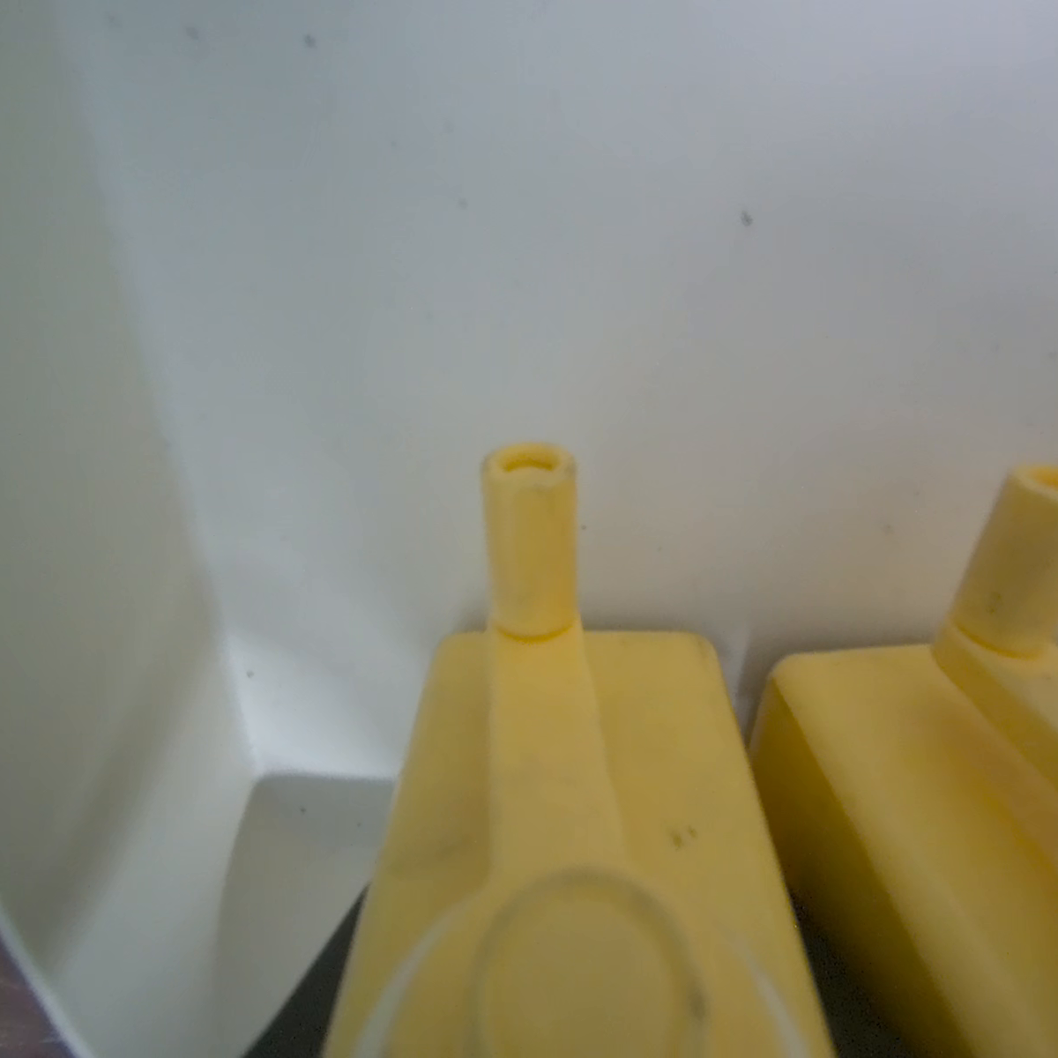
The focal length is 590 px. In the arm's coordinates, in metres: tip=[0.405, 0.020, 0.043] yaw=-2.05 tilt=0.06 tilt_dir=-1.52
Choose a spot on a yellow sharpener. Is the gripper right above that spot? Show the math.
Yellow sharpener: at (672, 960)
Going straight down, the gripper lands at: (568, 748)
Gap right in the picture ~ 0.007 m
Gap up in the picture ~ 0.035 m, ignoring height (the point only appears below the landing spot because of the viewpoint)
Picture right, in the arm's axes = (cos(yaw), sin(yaw)) = (cos(-2.05), sin(-2.05)) = (-0.461, -0.887)
Picture up, in the arm's axes = (-sin(yaw), cos(yaw)) = (0.887, -0.461)
Move = gap right * picture right + gap up * picture up = 0.007 * (-0.461, -0.887) + 0.035 * (0.887, -0.461) = (0.028, -0.022) m
Goal = tip + move = (0.405, 0.020) + (0.028, -0.022) = (0.433, -0.002) m
Length of the move = sqrt(0.028**2 + (-0.022)**2) = 0.036 m
Lined up (within 0.02 m)? 0.036 >= 0.02, so no
